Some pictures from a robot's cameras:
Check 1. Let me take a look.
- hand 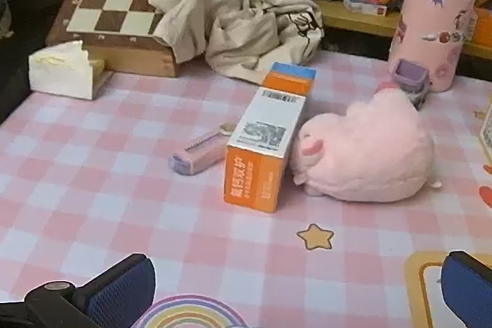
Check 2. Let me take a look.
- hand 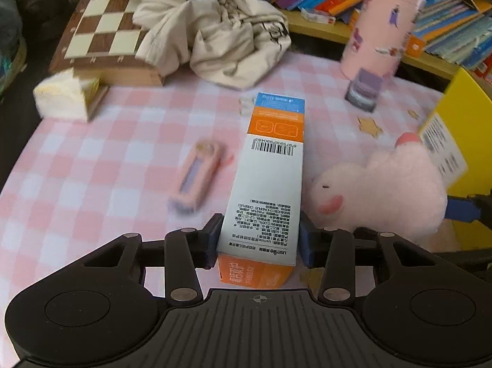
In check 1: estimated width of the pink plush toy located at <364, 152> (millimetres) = 71
